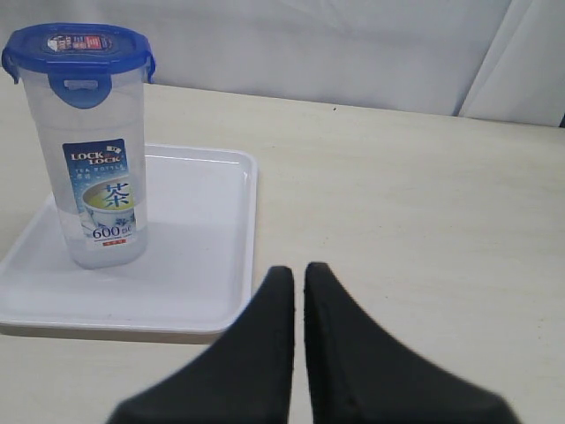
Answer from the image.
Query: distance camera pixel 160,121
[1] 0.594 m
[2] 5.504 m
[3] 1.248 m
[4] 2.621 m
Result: 1
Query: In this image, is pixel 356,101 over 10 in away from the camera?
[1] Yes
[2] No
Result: 1
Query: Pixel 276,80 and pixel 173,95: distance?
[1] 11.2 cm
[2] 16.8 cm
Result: 2
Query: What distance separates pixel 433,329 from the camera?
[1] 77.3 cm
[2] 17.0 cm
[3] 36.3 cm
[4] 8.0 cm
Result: 3
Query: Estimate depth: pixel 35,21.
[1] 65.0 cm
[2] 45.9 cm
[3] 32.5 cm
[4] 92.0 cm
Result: 1
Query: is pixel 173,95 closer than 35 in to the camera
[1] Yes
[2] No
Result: 1
